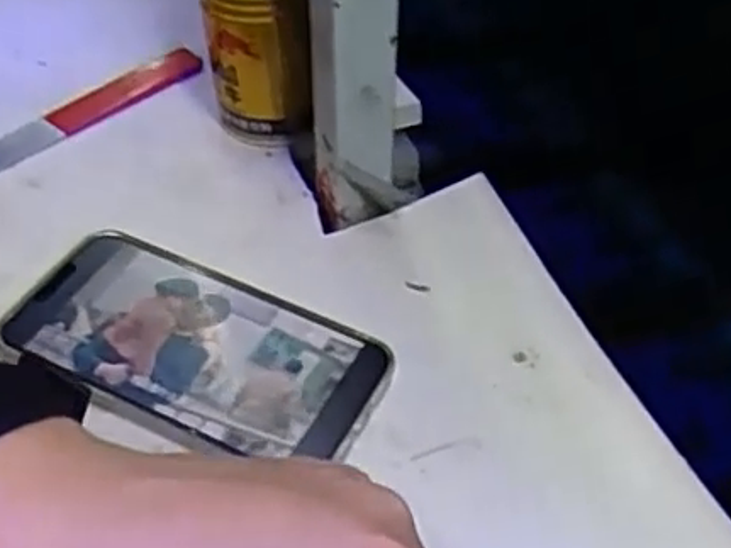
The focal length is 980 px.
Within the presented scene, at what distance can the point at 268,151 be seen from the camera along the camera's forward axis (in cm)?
52.4

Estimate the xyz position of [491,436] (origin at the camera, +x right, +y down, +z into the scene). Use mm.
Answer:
(54, 70, 416)

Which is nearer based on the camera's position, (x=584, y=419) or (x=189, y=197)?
(x=584, y=419)

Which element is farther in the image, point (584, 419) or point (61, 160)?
point (61, 160)

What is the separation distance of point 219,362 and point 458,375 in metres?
0.104

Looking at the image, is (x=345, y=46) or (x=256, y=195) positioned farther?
(x=256, y=195)

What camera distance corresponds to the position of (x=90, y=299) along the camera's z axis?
44.2 cm

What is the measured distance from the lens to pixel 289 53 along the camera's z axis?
1.639 feet

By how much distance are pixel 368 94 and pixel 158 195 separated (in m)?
0.142

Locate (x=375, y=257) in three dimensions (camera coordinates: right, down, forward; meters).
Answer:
(0.005, -0.008, 0.479)

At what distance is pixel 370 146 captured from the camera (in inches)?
18.01

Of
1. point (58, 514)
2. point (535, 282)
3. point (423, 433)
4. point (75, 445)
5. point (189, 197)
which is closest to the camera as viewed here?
point (58, 514)

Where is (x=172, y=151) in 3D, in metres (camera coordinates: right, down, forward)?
(-0.103, -0.065, 0.531)

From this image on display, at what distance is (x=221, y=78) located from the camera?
51.8 cm

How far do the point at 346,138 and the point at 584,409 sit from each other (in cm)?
16.3

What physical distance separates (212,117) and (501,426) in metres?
0.247

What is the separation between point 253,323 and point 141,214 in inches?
4.49

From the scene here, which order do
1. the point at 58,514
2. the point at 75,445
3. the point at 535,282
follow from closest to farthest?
the point at 58,514
the point at 75,445
the point at 535,282

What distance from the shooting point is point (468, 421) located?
1.374 ft

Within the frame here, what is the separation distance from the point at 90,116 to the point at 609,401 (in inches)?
12.70

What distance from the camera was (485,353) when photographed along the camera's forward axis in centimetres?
43.9

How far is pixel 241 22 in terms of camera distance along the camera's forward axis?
489 mm

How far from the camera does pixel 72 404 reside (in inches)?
9.89
